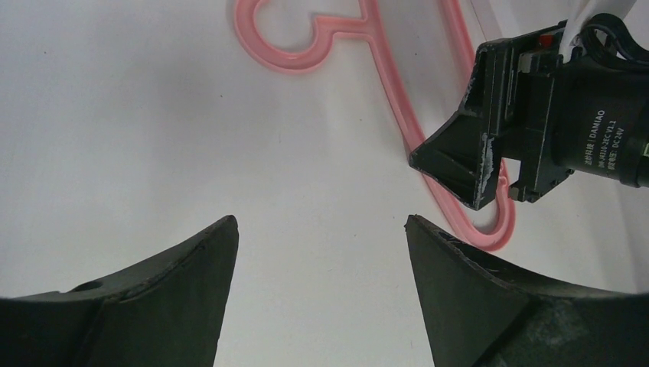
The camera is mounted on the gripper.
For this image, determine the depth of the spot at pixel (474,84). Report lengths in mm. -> 187 millimetres.
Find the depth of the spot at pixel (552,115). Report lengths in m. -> 0.169 metres.
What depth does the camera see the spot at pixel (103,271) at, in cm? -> 18.0 centimetres.
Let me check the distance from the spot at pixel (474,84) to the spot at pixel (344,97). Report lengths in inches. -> 4.2 inches.
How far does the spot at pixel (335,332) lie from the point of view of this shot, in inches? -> 8.8 inches.
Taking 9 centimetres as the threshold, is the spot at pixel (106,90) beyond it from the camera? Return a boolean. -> True
